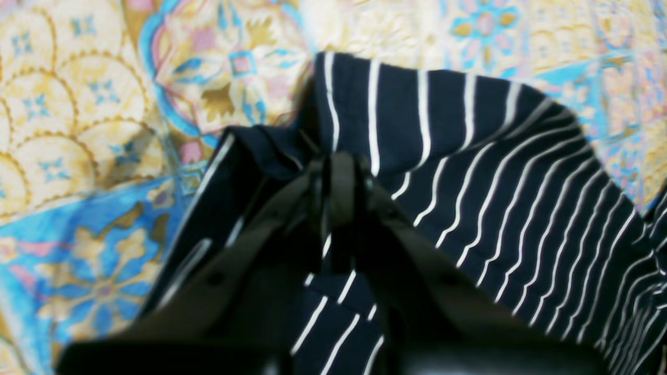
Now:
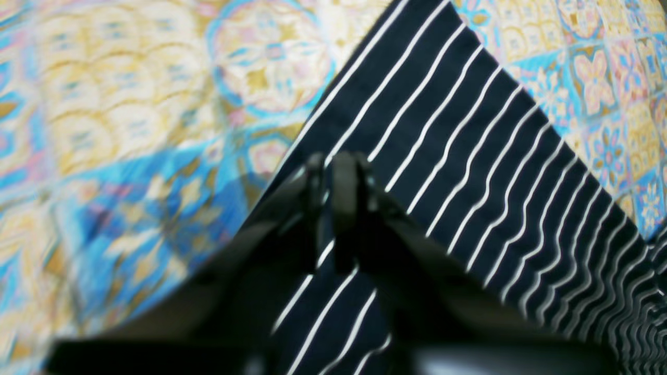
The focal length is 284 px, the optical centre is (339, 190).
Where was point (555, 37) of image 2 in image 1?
[588, 45]
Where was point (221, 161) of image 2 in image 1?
[172, 206]
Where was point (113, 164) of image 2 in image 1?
[27, 217]
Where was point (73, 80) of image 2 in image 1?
out of view
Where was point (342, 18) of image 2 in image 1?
[334, 15]
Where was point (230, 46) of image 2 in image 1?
[178, 55]
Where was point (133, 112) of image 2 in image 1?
[46, 148]
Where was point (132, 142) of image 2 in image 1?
[47, 188]
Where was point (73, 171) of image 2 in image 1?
out of view
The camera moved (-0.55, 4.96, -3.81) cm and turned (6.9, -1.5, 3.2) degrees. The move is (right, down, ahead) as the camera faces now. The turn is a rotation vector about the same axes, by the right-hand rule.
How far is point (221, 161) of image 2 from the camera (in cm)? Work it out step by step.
Match in image 1: (172, 206)
Lens distortion: small
With the camera's turn undone = (172, 206) rotated by (-6.9, 1.5, -3.2) degrees = (181, 249)
Parallax in y = 249 - 161 = 88 px
Pixels from centre = 249 - 190 = 59 px
Depth = (focal length · move down - pixels from centre · move ahead) / parallax = (284 · 4.96 - 59 · (-3.81)) / 88 = (1408.64 - (-224.79)) / 88 = 1633.43 / 88 = 18.6 cm
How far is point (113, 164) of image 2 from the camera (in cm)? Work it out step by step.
Match in image 1: (27, 217)
Lens distortion: too large to triangulate
Depth ≈ 16.2 cm
